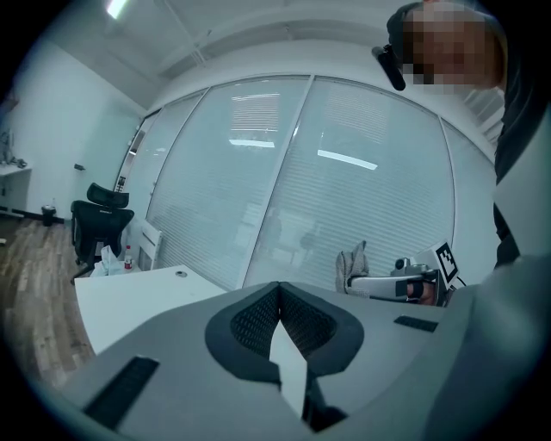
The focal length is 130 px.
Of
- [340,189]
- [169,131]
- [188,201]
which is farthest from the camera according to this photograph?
[169,131]

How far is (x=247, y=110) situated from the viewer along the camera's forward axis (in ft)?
2.514

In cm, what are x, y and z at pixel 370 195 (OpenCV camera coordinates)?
(43.5, -10.8, 52.3)

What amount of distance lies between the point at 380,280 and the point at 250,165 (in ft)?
2.390

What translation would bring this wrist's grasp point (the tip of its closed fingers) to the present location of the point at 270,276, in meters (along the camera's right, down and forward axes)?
(-0.036, 0.218, 0.470)

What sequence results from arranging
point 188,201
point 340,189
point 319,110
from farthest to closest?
point 188,201 → point 319,110 → point 340,189

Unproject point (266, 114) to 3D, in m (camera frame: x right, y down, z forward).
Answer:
(-0.067, -0.686, 0.721)

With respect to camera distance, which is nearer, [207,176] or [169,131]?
[207,176]

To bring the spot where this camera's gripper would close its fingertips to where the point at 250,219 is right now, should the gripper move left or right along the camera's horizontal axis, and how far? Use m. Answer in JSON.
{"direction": "left", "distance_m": 0.137}

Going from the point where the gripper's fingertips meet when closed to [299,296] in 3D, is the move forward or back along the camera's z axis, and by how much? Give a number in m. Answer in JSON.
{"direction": "back", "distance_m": 0.026}

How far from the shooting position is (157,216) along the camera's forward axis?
84.0cm

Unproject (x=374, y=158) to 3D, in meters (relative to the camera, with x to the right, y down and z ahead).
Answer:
(0.502, -0.313, 0.537)

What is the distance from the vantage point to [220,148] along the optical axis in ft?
2.495

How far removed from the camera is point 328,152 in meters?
0.597

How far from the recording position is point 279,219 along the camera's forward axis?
60.8 centimetres

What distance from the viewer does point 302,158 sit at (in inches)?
24.56

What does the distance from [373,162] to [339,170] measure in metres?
0.191

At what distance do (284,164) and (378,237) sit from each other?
1.876 ft

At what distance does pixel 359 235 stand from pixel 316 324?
1.854ft

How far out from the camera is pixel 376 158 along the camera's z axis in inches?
21.02

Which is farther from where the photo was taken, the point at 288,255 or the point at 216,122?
the point at 216,122

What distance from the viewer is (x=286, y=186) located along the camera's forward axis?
2.042 ft

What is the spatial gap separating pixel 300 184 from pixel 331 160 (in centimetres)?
20.0

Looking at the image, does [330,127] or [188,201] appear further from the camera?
[188,201]

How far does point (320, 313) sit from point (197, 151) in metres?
1.120

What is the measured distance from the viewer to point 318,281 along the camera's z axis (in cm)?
52.8

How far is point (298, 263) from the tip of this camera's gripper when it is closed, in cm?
48.2
